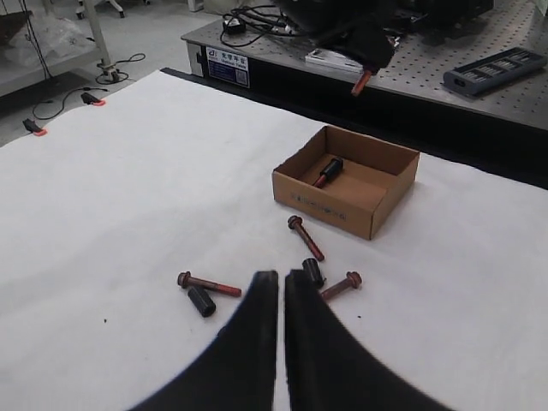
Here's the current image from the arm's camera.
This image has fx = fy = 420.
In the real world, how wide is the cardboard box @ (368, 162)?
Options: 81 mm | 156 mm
156 mm
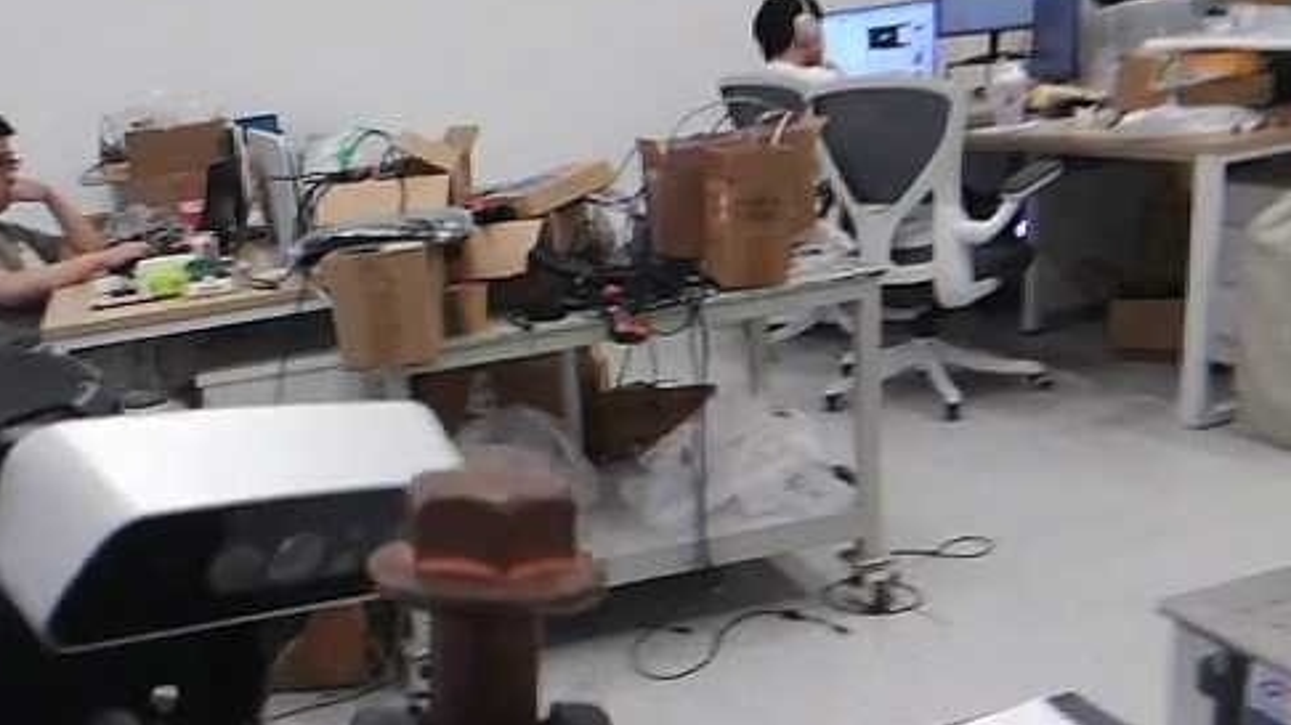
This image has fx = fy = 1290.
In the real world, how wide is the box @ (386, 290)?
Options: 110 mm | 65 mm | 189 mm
189 mm
